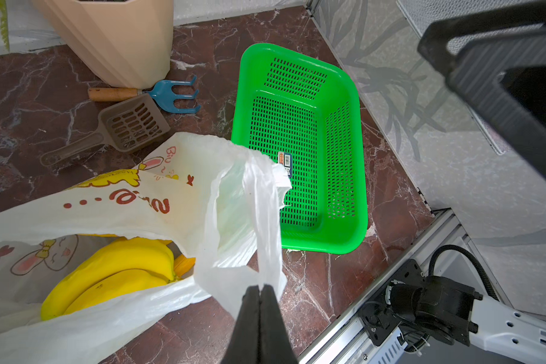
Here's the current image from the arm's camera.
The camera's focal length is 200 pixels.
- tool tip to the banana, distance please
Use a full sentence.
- The straight-line distance between the gripper tips and the banana is 19.4 centimetres.
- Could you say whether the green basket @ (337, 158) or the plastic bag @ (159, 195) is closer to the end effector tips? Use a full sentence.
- The hand is nearer to either the green basket or the plastic bag, and that one is the plastic bag.
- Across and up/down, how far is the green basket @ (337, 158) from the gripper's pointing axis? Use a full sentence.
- The sideways and vertical offset from the gripper's axis to the green basket @ (337, 158) is 17.2 centimetres to the right and 7.4 centimetres down.
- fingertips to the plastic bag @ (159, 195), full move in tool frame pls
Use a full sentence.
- Measured from the fingertips in gripper coordinates, the plastic bag @ (159, 195) lies 11.9 centimetres to the left, 3.5 centimetres down and 14.6 centimetres forward.
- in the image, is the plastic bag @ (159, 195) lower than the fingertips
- No.
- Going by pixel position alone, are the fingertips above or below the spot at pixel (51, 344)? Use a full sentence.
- In the image, the fingertips are above the spot at pixel (51, 344).
